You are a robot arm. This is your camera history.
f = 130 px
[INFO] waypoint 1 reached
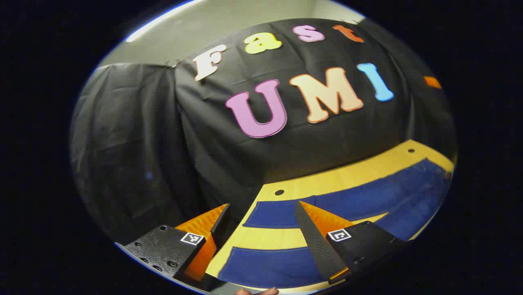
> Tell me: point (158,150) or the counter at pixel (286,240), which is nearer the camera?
The counter at pixel (286,240)
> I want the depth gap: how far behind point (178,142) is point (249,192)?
14.0 centimetres
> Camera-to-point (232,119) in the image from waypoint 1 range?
74.9 centimetres
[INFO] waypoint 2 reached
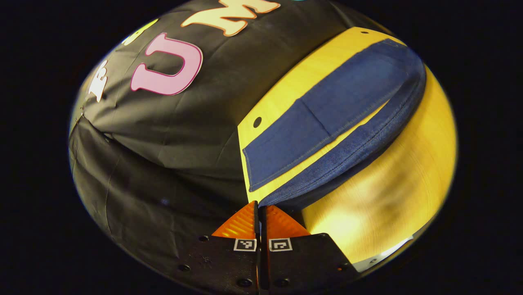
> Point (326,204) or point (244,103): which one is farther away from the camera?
Point (244,103)
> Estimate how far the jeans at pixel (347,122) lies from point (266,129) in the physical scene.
27.9 centimetres
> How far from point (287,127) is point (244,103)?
31.2 centimetres
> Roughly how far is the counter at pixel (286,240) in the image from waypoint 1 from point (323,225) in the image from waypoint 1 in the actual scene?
37.2 centimetres
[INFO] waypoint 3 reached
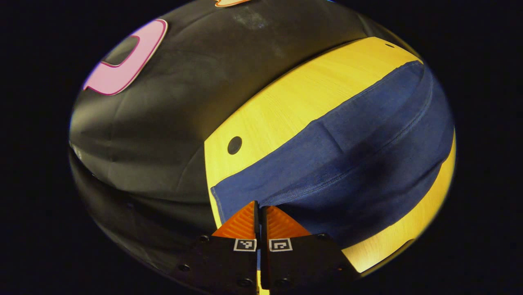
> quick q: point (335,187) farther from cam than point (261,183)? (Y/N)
N
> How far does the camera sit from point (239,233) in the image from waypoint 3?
8.1 centimetres
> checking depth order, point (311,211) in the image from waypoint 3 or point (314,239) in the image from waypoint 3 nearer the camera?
Point (314,239) in the image from waypoint 3
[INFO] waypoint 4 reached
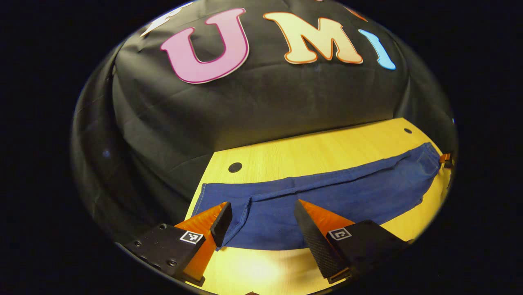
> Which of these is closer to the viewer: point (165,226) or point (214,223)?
Point (165,226)
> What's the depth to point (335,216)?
8.7 centimetres
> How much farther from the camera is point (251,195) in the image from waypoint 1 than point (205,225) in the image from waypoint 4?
79.6 centimetres
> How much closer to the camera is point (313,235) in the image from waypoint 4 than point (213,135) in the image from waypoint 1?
71.8 centimetres
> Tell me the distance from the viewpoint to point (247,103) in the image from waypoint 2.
59.1 centimetres
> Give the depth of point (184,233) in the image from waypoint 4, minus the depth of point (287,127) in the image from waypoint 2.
-32.5 centimetres
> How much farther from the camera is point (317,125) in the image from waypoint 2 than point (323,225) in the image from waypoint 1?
21.9 centimetres
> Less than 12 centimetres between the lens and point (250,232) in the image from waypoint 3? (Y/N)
Y
